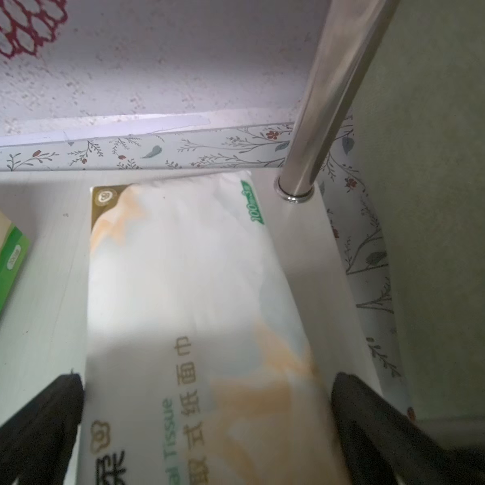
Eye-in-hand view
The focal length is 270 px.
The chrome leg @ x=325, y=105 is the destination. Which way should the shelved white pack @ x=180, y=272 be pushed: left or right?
right

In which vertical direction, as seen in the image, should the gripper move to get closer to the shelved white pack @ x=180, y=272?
up

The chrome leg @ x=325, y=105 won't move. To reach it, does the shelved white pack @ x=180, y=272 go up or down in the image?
up

